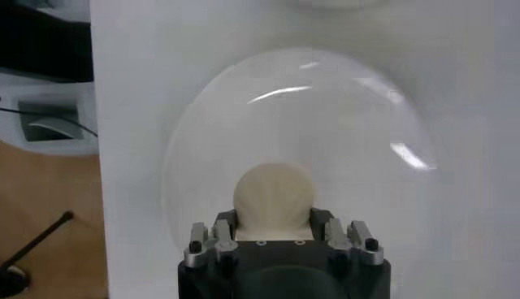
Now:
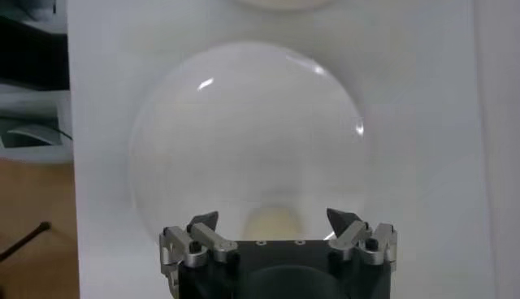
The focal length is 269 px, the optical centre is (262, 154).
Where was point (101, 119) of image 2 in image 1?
[131, 134]
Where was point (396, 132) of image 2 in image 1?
[464, 152]
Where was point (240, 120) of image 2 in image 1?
[286, 138]
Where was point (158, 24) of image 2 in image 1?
[194, 24]
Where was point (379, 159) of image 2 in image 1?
[443, 183]
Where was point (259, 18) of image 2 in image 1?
[311, 16]
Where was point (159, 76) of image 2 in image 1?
[195, 86]
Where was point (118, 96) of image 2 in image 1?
[149, 108]
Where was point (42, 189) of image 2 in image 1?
[65, 180]
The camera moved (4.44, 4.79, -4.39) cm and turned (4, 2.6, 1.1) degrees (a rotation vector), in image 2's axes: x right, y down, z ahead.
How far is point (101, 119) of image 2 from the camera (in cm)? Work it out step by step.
In image 1: (131, 134)
Lens distortion: small
With the camera's turn undone = (131, 134) rotated by (-4, -2.6, -1.1) degrees = (116, 155)
Shift in y = 155 - 119 = 36 px
Pixels from centre = 155 - 154 = 1 px
Depth = (focal length * move down - pixels from centre * move ahead) / shift = (269 * 4.79 - 1 * (-4.39)) / 36 = (1288.51 - (-4.39)) / 36 = 1292.9 / 36 = 35.9 cm
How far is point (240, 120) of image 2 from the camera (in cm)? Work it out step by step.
In image 1: (286, 138)
Lens distortion: small
With the camera's turn undone = (286, 138) rotated by (-4, -2.6, -1.1) degrees = (274, 156)
Shift in y = 156 - 120 = 36 px
Pixels from centre = 156 - 154 = 2 px
Depth = (focal length * move down - pixels from centre * move ahead) / shift = (269 * 4.79 - 2 * (-4.39)) / 36 = (1288.51 - (-8.78)) / 36 = 1297.29 / 36 = 36.0 cm
